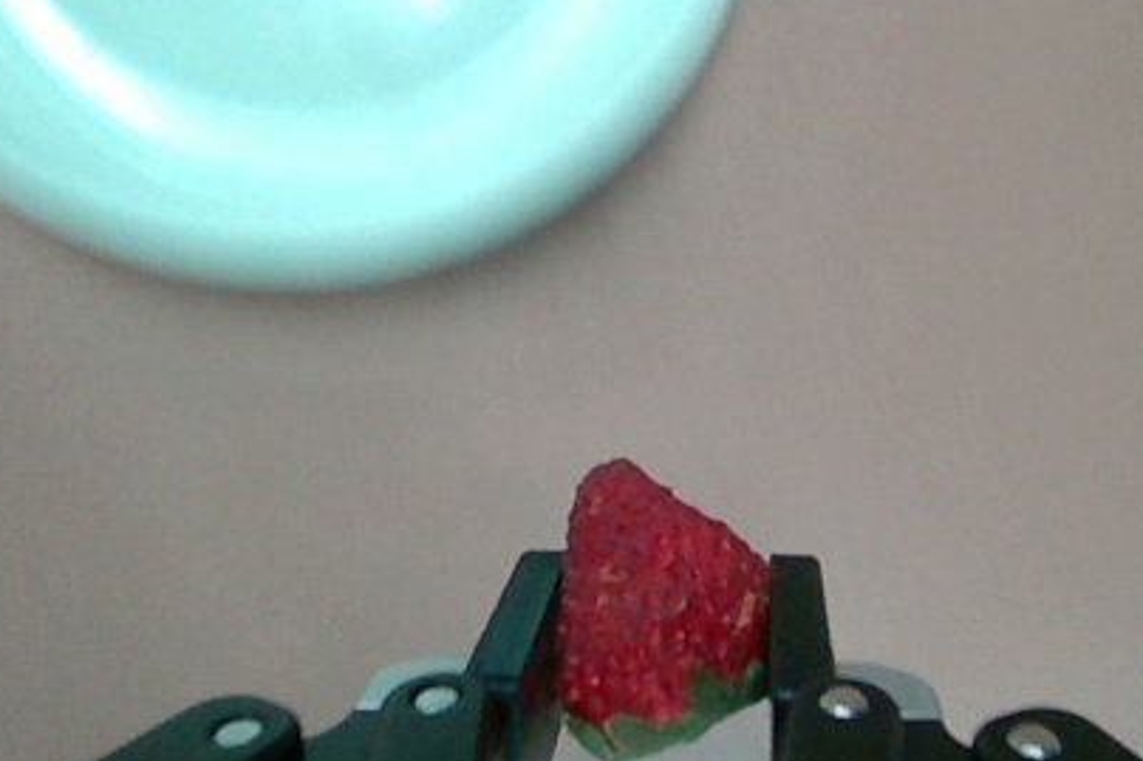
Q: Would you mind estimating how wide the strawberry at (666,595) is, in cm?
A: That'd be about 2.6 cm.
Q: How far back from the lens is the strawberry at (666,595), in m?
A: The depth is 0.136 m.
